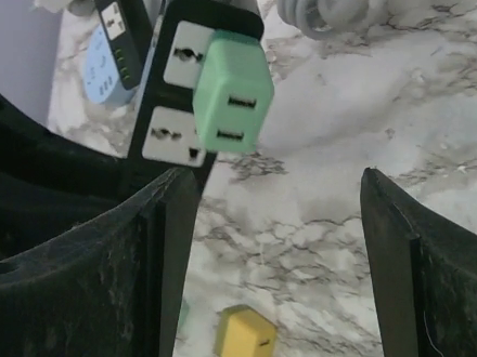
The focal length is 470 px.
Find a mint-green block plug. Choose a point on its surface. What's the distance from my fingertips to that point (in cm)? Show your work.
Where the fingertips would meet: at (276, 179), depth ≈ 14.9 cm
Mint-green block plug: at (234, 90), depth ≈ 19.2 cm
Ahead = object depth - fingertip depth = 19.2 - 14.9 = 4.3 cm
Right of the fingertips ≈ -1.9 cm
Down from the fingertips ≈ -3.1 cm
Distance = √(ahead² + right² + down²) = √(4.3² + (-1.9)² + (-3.1)²) = 5.6 cm
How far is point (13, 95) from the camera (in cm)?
78.0
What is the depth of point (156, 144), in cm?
25.7
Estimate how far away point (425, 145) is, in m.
0.315
